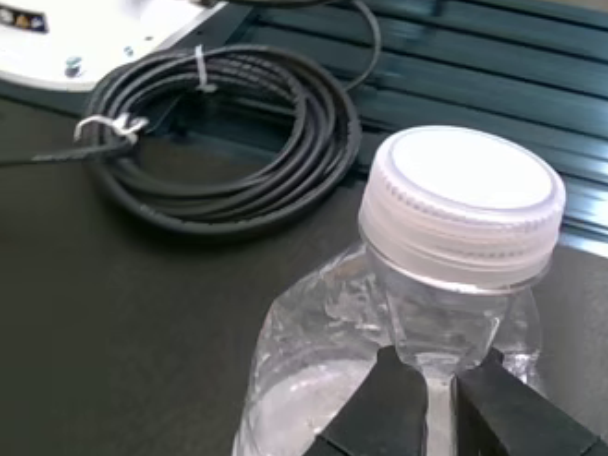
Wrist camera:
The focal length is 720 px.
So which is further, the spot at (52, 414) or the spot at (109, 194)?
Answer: Probably the spot at (109, 194).
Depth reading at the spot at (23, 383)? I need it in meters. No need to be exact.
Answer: Roughly 0.37 metres from the viewpoint.
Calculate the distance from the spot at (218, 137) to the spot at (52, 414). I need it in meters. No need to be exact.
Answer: Looks like 0.22 metres.
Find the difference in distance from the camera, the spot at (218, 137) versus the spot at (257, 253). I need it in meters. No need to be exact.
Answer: The spot at (218, 137) is 0.09 metres farther back.
